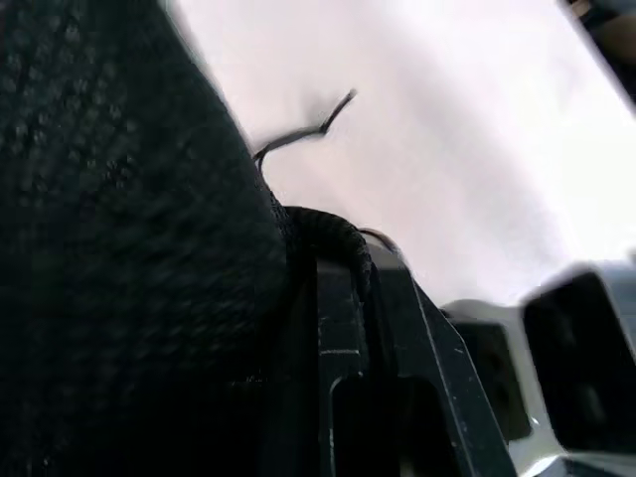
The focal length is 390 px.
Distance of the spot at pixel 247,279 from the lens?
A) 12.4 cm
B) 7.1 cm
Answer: B)
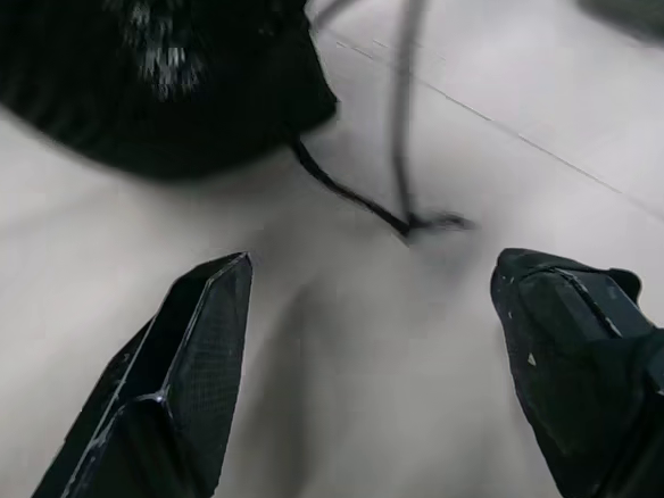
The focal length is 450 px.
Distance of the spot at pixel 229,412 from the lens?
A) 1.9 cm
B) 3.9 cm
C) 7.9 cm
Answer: C)
